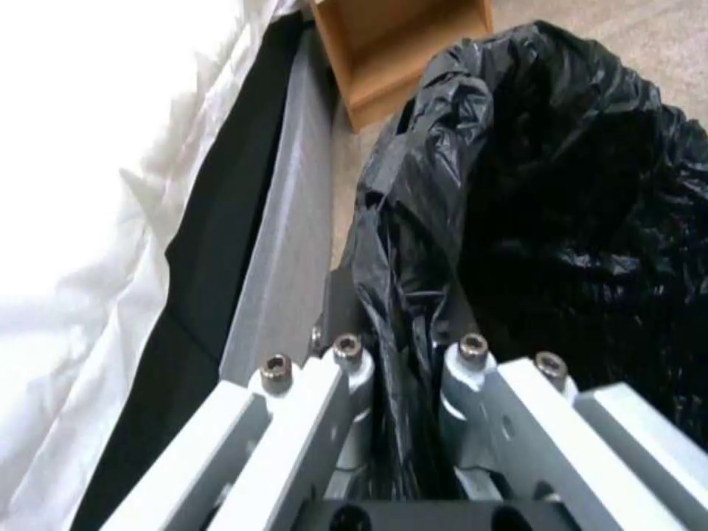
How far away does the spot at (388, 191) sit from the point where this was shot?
0.119 m
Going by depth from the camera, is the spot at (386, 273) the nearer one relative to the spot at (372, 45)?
yes
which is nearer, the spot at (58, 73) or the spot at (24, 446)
the spot at (24, 446)
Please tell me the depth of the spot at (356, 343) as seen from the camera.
0.096 m
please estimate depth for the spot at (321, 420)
0.075 m
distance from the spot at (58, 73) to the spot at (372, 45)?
0.998 m
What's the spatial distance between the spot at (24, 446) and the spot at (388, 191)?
0.244 m
